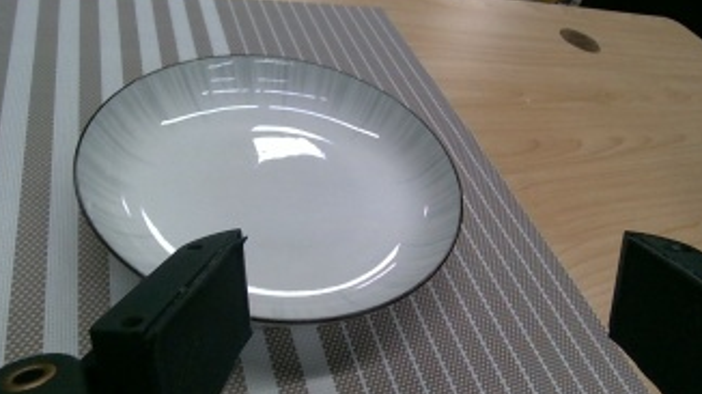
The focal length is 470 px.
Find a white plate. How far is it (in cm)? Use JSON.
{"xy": [257, 145], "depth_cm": 26.6}
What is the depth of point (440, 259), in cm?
21.0
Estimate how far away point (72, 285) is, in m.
0.19
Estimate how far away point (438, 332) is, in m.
0.22
